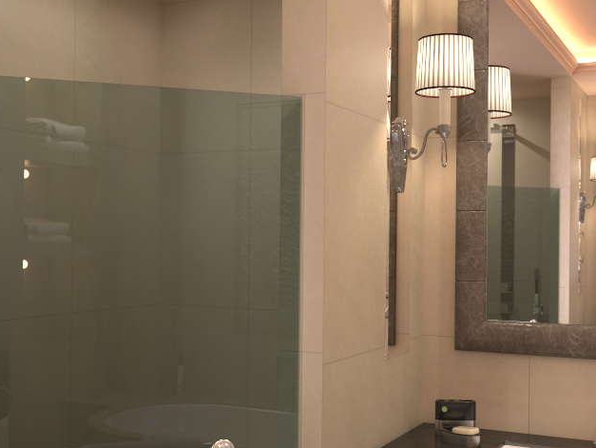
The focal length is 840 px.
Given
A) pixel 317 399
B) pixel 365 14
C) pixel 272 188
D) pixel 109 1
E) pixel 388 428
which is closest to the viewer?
pixel 317 399

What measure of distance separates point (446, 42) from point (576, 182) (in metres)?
0.58

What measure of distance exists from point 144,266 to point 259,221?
0.78 m

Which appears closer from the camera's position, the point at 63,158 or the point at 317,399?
the point at 317,399

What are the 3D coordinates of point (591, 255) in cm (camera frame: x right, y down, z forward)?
(87, 9, 248)

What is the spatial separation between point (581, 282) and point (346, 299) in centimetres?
79

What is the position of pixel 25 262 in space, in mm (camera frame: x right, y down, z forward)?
(-1621, 232, 5025)

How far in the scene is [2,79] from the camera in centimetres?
522

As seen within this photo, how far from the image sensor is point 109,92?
5.39m

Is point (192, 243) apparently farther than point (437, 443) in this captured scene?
Yes

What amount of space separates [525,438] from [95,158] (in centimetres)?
355

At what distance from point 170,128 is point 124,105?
329 mm

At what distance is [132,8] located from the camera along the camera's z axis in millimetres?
3407

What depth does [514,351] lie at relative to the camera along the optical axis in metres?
2.57

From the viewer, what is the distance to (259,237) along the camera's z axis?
5056mm

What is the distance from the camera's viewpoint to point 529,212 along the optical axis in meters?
2.57

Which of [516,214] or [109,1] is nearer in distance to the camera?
[516,214]

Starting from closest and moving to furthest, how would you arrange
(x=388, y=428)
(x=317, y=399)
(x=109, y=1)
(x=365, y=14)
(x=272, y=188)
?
(x=317, y=399) → (x=365, y=14) → (x=388, y=428) → (x=109, y=1) → (x=272, y=188)

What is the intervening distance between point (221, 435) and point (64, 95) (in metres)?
2.31

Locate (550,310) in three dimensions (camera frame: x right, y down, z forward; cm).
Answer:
(76, 26, 253)

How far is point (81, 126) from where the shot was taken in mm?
5300

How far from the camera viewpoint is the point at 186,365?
4.97m

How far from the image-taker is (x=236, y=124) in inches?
209
